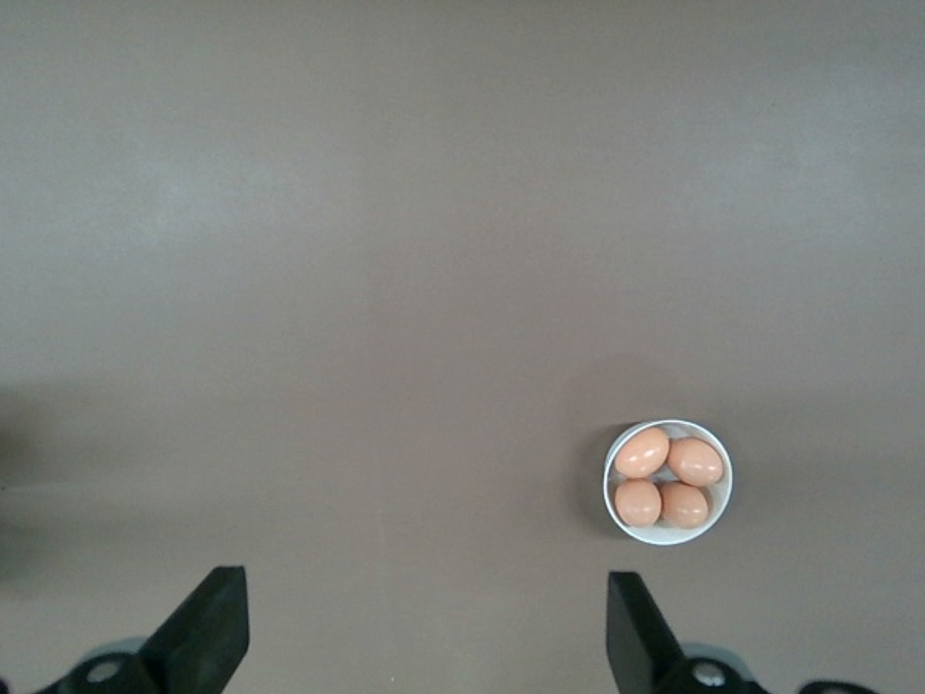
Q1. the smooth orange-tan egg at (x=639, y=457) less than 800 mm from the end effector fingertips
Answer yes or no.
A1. Yes

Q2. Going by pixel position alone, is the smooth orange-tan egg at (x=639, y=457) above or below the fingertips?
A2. Above

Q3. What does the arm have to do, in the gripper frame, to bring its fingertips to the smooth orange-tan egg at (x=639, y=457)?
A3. Right by 167 mm, then down by 75 mm, then forward by 391 mm

